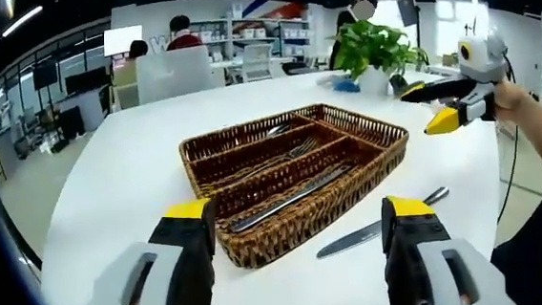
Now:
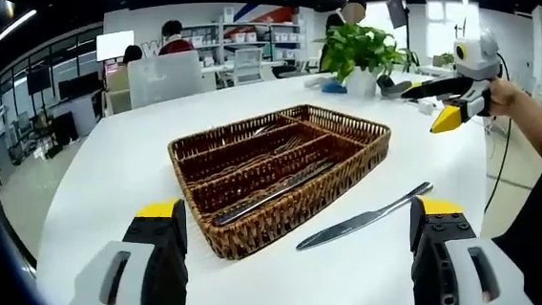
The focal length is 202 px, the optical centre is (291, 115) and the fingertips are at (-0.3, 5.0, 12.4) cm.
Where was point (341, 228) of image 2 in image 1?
[361, 234]
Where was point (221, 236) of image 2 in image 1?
[241, 246]
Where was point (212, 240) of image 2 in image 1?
[230, 249]
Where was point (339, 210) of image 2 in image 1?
[359, 216]
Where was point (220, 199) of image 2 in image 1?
[236, 204]
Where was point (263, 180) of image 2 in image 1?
[281, 183]
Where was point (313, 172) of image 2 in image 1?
[330, 175]
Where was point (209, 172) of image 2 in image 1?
[223, 174]
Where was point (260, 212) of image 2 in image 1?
[282, 221]
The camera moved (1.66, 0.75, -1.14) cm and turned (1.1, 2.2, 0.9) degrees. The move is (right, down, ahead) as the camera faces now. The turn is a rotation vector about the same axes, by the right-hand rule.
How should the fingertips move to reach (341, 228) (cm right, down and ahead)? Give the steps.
In image 1: (361, 234)
Lens distortion: too large to triangulate
Depth by eye ≈ 20.6 cm
Right of the camera ≈ 5.9 cm
Down from the camera ≈ 13.2 cm
From the fingertips = (right, down, depth) - fingertips = (5.9, 13.2, 20.6) - (-0.3, 5.0, 12.4) = (6.2, 8.2, 8.2) cm
Would the fingertips close on that exact spot? no
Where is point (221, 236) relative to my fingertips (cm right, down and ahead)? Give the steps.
In image 1: (241, 246)
Lens distortion: too large to triangulate
Depth by eye ≈ 15.0 cm
Right of the camera ≈ -6.3 cm
Down from the camera ≈ 10.8 cm
From the fingertips = (right, down, depth) - fingertips = (-6.3, 10.8, 15.0) - (-0.3, 5.0, 12.4) = (-6.0, 5.8, 2.6) cm
Would the fingertips close on that exact spot? no
